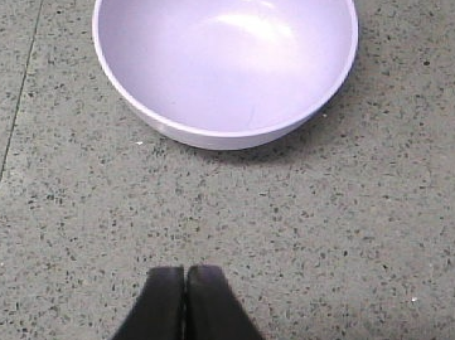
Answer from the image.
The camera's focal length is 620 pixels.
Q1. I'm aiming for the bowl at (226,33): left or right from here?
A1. right

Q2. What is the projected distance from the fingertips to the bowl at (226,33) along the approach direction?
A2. 263 mm

